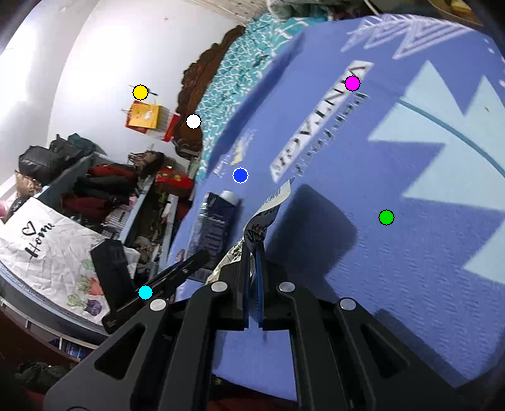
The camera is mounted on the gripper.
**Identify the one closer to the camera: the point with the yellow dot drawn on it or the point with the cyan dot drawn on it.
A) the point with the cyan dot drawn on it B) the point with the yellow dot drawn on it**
A

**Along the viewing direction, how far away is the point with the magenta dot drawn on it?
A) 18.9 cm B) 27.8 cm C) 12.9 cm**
C

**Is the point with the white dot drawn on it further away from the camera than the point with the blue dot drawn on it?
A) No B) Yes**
B

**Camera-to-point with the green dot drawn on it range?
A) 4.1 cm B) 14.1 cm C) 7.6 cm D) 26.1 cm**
C

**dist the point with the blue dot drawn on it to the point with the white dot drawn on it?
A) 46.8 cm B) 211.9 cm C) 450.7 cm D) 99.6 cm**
B

